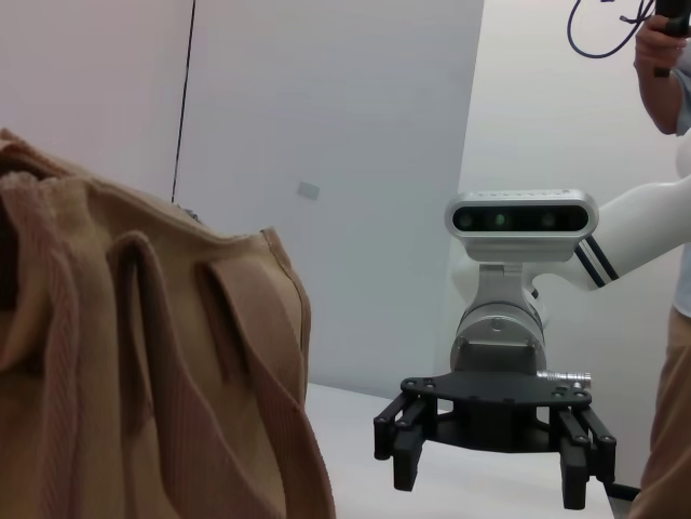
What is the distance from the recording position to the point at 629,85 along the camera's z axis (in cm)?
169.4

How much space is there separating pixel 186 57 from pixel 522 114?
101.6 cm

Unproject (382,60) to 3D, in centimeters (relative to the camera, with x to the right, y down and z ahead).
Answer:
(6.4, -29.1, 95.0)

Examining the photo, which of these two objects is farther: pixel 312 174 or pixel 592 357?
pixel 592 357

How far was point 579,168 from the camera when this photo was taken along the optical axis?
1.721m

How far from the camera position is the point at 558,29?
1.700m

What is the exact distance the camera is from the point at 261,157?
1.000 metres

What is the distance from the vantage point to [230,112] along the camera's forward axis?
3.300 ft

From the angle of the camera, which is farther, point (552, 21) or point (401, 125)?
point (552, 21)

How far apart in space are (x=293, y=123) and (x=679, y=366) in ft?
2.444

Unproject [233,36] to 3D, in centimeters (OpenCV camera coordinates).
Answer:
(-15.8, -34.2, 100.2)

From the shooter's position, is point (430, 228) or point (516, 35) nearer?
point (430, 228)

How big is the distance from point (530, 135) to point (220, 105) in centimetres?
101.0

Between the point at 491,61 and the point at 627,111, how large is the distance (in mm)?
369

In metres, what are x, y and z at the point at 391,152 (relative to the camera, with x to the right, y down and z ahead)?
(0.077, -0.159, 0.954)

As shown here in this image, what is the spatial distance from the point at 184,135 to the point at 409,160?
35.5 cm

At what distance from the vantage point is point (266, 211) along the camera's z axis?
100.4 cm

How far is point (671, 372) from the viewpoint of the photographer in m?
1.125

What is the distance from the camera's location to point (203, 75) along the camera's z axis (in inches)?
39.89

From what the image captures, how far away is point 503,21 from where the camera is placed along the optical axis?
1.714 meters

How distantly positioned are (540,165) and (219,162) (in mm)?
1023
